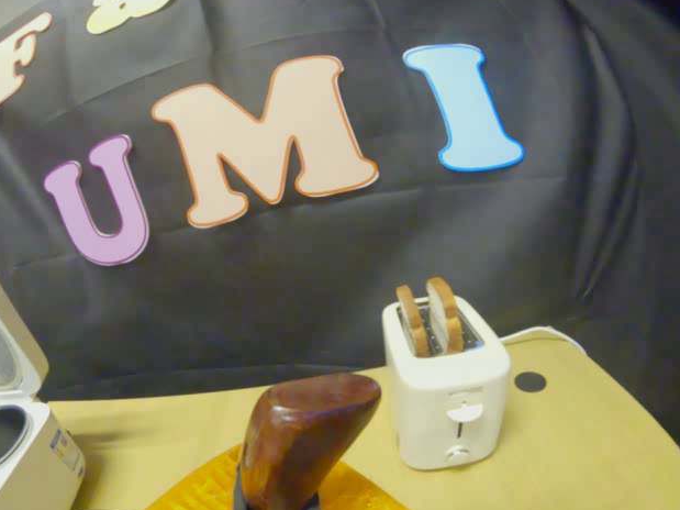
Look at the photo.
Q: Find the distance between the wooden spoon @ (293, 451) and the camera.
[1] 48.5 cm
[2] 7.1 cm
[3] 13.4 cm
[4] 25.5 cm
A: 2
Q: Could you estimate how far the surface at (22, 295) is from the camera?
[1] 59.7 cm
[2] 29.7 cm
A: 1
Q: What is the distance between the camera and the toaster @ (448, 385)?
[1] 32.5 cm
[2] 14.8 cm
[3] 6.8 cm
[4] 71.1 cm
A: 1
Q: the camera and the surface at (561, 394) more than 98 cm apart?
[1] Yes
[2] No
A: 2
Q: the depth at the surface at (564, 236)?
[1] 63.5 cm
[2] 103.0 cm
A: 1
Q: Estimate depth: the surface at (252, 159).
[1] 99.8 cm
[2] 59.5 cm
A: 2
